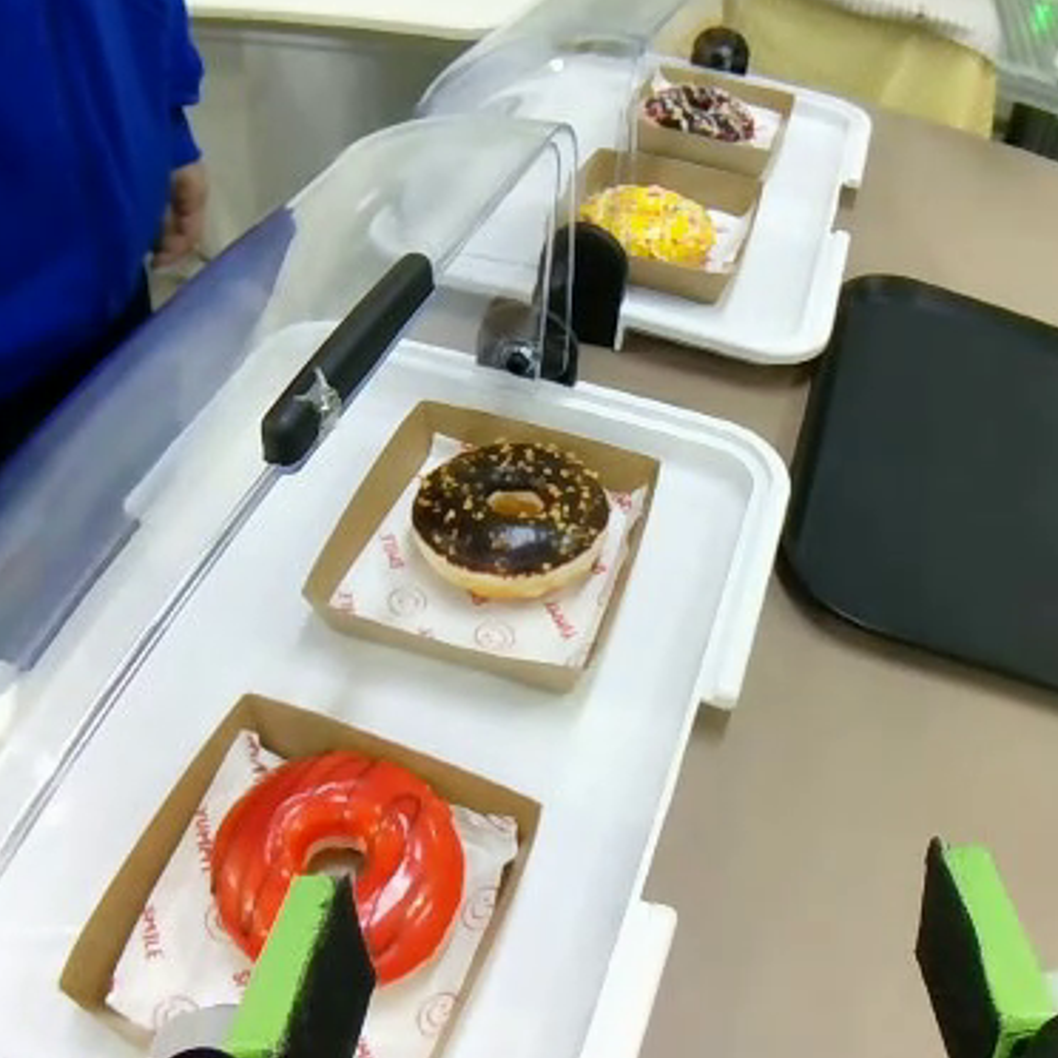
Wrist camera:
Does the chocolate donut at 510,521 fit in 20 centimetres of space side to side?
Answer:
yes
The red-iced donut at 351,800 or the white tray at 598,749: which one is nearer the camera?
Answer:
the red-iced donut
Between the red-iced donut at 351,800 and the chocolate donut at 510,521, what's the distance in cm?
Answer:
around 16.9 centimetres
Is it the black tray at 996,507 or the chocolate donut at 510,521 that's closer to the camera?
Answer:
the chocolate donut
